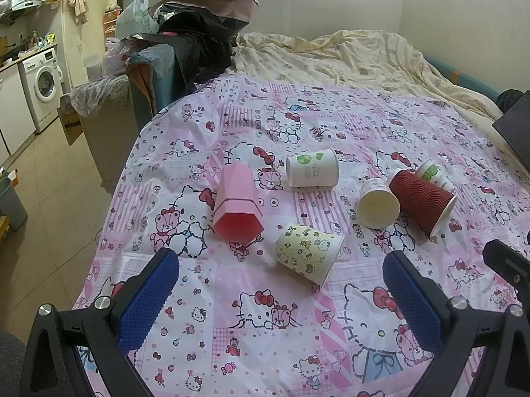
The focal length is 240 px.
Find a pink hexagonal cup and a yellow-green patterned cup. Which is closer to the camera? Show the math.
Pink hexagonal cup: at (236, 205), depth ≈ 30.3 cm
Yellow-green patterned cup: at (309, 252), depth ≈ 26.1 cm
Compare the depths: 26.1 < 30.3
Answer: yellow-green patterned cup
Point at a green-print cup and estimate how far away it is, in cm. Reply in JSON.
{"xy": [433, 174], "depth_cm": 39.8}
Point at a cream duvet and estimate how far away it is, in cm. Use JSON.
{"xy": [337, 55], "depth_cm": 130.2}
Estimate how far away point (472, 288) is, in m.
0.26
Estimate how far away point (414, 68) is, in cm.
121.0
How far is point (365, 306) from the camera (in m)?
0.26
